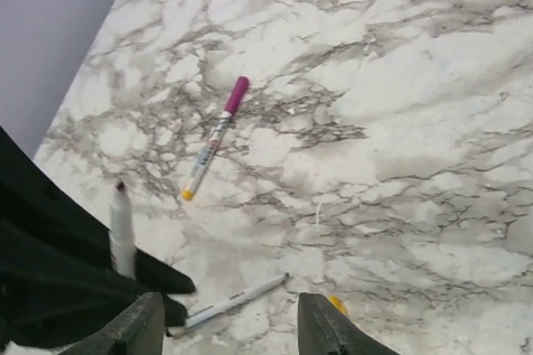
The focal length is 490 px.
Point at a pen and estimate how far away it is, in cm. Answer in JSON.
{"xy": [242, 82], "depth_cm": 50.4}
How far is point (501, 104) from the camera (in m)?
0.343
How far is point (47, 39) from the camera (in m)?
0.764
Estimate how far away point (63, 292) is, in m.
0.212
